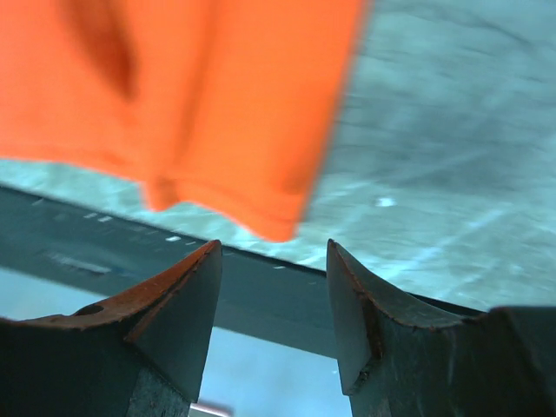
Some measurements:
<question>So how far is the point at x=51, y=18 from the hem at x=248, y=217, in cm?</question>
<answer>13</answer>
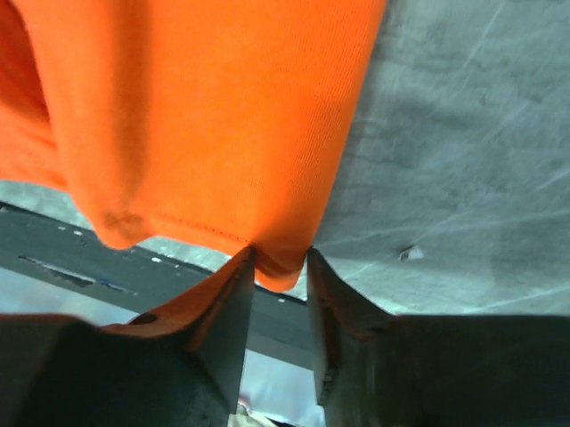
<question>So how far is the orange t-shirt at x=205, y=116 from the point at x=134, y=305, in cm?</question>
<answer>23</answer>
